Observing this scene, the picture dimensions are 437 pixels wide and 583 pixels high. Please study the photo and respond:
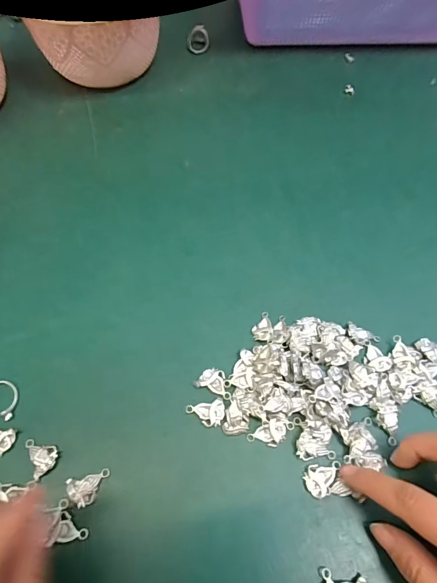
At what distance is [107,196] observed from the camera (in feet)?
1.041

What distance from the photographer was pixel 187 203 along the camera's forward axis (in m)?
0.311

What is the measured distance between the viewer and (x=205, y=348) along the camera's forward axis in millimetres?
252

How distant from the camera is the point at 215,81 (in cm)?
39.3

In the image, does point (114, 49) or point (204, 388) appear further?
point (114, 49)

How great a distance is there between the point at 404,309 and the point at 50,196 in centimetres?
29.3

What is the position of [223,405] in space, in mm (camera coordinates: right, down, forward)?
(3, 71, 233)

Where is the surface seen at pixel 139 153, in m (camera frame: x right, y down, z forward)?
(-0.072, -0.125, 0.342)

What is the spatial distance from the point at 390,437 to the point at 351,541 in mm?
61

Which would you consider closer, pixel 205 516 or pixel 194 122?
pixel 205 516

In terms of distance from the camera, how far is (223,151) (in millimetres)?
340

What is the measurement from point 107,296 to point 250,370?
0.377 ft

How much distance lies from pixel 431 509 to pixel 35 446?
210mm

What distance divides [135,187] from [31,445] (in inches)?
8.24

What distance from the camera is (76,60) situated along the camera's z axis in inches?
13.56

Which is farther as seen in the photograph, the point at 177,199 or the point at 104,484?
the point at 177,199

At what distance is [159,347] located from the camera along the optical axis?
0.253 metres

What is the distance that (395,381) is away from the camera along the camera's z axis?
23.6 cm

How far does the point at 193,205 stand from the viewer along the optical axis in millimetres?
310

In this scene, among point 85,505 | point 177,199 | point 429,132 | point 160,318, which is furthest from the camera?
point 429,132

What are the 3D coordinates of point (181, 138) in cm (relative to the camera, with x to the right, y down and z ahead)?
(-3.4, -14.3, 35.2)

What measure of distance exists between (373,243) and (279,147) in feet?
0.401

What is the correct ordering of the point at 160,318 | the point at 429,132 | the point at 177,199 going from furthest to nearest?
the point at 429,132
the point at 177,199
the point at 160,318
